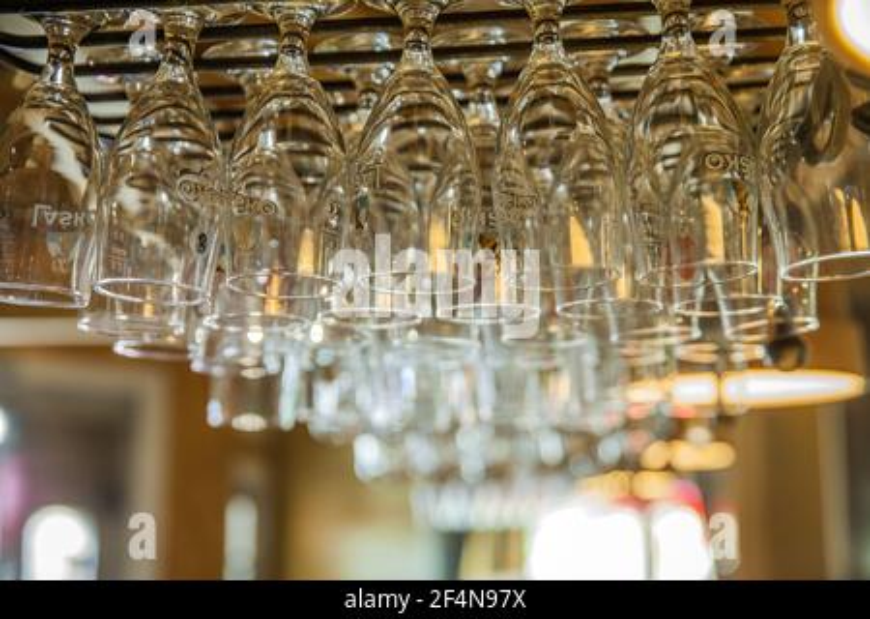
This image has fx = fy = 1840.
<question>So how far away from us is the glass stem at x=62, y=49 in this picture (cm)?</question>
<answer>From the lens, the glass stem at x=62, y=49 is about 108.5 centimetres away.</answer>
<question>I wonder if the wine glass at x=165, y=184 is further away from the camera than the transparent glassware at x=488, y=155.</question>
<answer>No.</answer>
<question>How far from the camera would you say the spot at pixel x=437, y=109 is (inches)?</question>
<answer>The spot at pixel x=437, y=109 has a depth from the camera of 41.2 inches.</answer>
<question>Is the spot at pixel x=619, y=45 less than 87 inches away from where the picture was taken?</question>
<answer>Yes.</answer>
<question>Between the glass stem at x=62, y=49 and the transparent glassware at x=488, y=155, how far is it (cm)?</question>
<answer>Taking depth into account, the transparent glassware at x=488, y=155 and the glass stem at x=62, y=49 are 29.5 centimetres apart.</answer>
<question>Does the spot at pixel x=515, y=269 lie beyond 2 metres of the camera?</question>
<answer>No.</answer>
